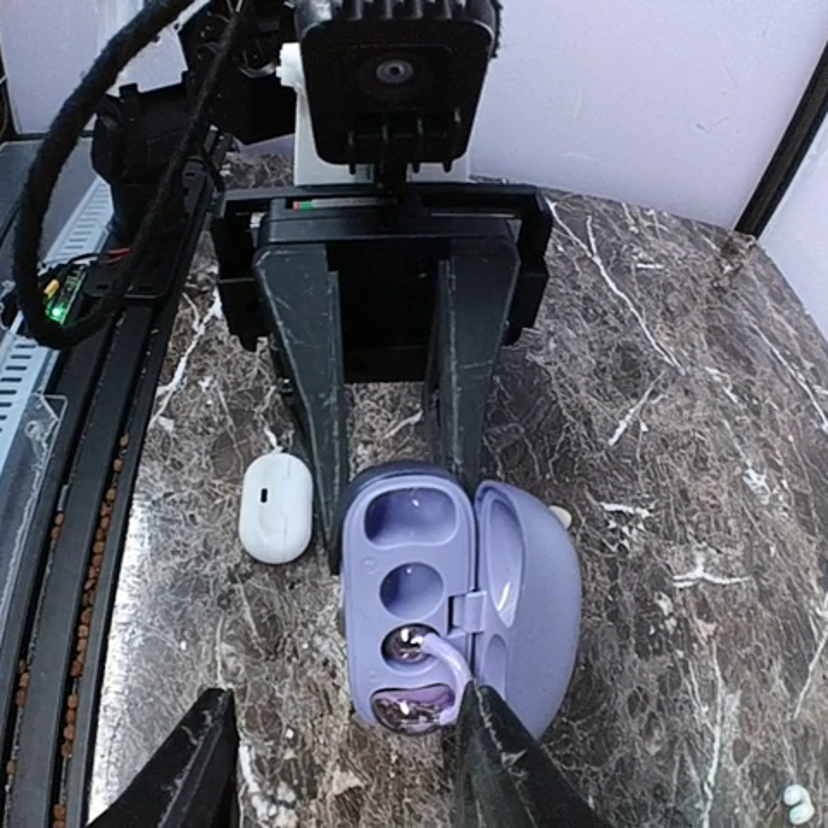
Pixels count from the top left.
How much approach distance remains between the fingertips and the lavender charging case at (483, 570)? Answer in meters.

0.030 m.

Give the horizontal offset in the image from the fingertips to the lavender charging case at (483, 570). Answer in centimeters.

Right: 2.8 cm.

